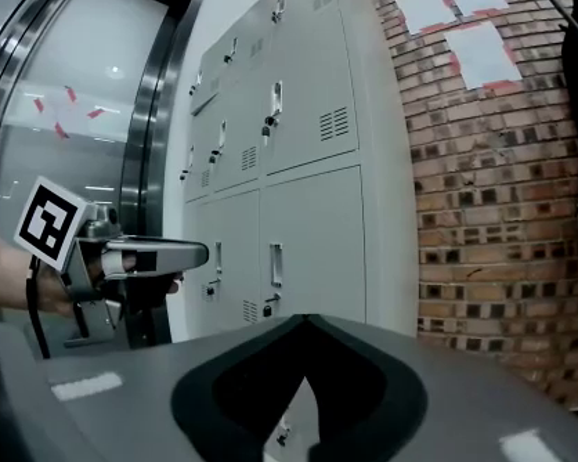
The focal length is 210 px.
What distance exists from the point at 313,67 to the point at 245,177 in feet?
1.169

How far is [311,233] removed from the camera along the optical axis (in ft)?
1.435

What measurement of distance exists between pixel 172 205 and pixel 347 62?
91.9 centimetres

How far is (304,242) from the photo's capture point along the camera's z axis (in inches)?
17.74

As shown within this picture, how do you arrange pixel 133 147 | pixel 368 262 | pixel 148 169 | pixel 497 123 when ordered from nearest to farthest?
pixel 368 262
pixel 497 123
pixel 148 169
pixel 133 147

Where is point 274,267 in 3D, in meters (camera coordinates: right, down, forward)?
(-0.037, 0.091, 0.518)

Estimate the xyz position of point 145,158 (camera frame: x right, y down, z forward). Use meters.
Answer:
(-0.777, -0.374, 0.982)

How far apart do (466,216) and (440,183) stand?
14.0cm

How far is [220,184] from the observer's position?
0.709 meters

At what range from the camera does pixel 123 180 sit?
93.5 cm

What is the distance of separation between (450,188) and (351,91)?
1.541ft

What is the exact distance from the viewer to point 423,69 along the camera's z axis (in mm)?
564

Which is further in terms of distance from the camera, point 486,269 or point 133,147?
point 133,147

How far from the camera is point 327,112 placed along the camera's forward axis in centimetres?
40.5

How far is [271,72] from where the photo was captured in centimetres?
53.3

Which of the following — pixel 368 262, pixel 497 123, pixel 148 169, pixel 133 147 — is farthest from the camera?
pixel 133 147

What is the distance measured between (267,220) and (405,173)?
0.416 meters

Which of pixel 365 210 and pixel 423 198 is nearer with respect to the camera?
pixel 365 210

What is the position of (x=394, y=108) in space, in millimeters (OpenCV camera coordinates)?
(313, -366, 516)

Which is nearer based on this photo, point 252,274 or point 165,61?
point 252,274

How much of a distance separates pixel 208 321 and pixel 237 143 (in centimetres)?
67.7

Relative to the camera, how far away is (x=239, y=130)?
2.089ft

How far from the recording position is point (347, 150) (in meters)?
0.374
